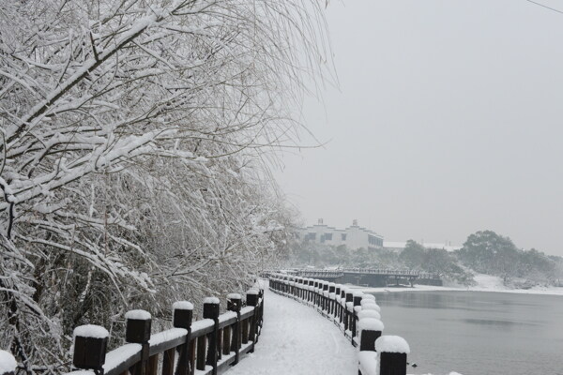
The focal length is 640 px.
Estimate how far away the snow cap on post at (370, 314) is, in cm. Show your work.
Opposite edges: (357, 315), (380, 314)
Physical size ≈ 25.1 cm
Apparent size = √((380 − 357)² + (315 − 314)²) = 23 px
Distance from the camera = focal length × physical size ÷ apparent size = 640 × 25.1 ÷ 23 = 698.4 cm
